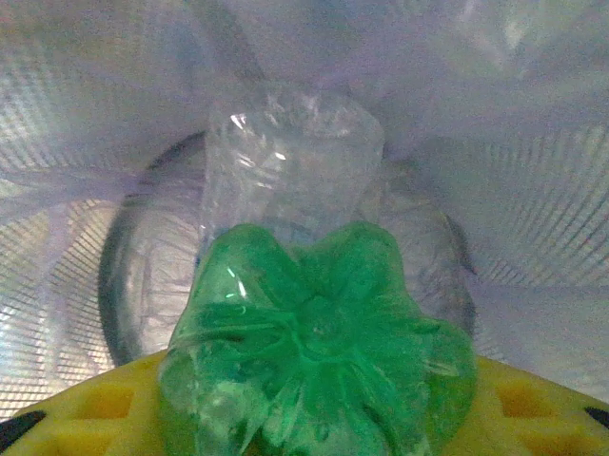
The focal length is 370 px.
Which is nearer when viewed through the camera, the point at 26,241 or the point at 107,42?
the point at 107,42

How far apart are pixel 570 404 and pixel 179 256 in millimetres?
204

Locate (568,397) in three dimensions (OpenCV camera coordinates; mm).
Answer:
(47, 30, 66)

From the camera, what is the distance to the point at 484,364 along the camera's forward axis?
79 millimetres

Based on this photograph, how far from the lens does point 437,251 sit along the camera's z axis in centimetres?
21.8

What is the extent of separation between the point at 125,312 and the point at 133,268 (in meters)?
0.028

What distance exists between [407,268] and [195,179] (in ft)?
0.437

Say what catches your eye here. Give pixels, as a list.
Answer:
- lavender liner (533, 190)
- green plastic bottle (314, 352)
- clear bottle (286, 171)

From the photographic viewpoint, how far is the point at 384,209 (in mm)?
217

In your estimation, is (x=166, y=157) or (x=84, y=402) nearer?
(x=84, y=402)

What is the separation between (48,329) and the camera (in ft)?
0.568

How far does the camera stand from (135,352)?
0.748 feet

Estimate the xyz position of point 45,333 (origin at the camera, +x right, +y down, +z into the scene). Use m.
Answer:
(-0.122, 0.048, 0.172)

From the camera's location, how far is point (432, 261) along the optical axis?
0.219m

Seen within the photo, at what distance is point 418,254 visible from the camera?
0.719ft

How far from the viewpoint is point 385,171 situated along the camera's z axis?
214 mm

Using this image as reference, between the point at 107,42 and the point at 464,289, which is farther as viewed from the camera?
the point at 464,289

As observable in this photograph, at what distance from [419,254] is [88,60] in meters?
0.183
